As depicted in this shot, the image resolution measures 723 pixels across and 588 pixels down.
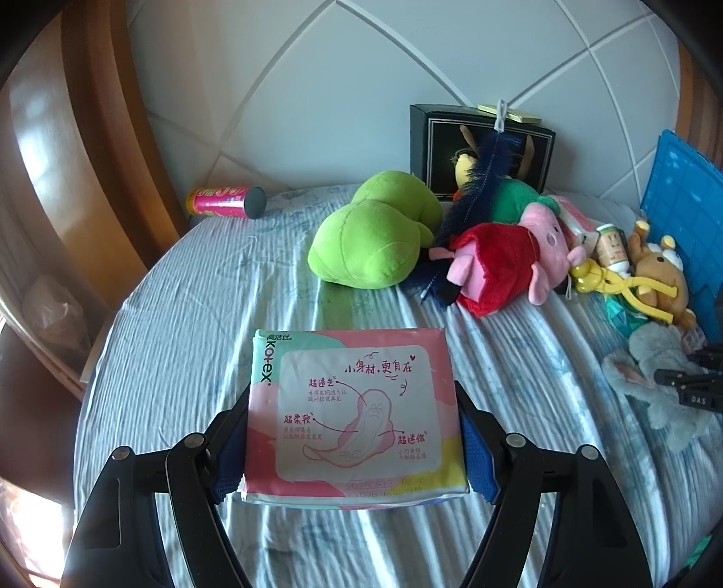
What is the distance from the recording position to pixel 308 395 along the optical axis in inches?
3.59

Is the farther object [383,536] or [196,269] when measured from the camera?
[196,269]

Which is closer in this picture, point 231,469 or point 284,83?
point 231,469

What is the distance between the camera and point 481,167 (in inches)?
14.07

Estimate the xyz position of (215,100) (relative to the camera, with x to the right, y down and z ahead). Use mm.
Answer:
(-301, -447, 414)

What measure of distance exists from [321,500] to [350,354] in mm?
53

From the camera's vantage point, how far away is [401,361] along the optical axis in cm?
9.8

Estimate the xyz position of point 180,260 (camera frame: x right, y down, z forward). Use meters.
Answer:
(-0.341, -0.095, 0.459)

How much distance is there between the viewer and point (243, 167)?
0.55 meters

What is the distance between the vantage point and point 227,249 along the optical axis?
45.7 centimetres

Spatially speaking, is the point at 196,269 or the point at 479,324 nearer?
the point at 479,324

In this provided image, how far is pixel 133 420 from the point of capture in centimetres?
25.3

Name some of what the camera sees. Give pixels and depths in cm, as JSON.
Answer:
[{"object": "pink sanitary-pad pack", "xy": [354, 416], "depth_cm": 8.8}, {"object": "green plush", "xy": [374, 235], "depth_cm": 28.6}, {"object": "bed", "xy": [180, 344], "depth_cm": 32.9}]

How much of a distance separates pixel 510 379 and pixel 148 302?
1.825 ft

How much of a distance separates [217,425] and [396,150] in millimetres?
615

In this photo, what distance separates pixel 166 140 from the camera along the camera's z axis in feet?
1.50

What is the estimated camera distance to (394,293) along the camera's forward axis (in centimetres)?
35.5

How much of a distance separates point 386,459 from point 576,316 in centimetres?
37.2
